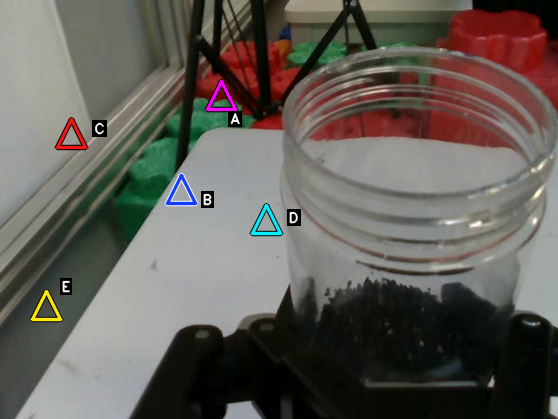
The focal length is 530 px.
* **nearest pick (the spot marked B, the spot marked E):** the spot marked B
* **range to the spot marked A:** 102.3 centimeters
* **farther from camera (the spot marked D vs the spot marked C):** the spot marked C
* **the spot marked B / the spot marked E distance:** 29.8 centimeters
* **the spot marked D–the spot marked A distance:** 50.0 centimeters
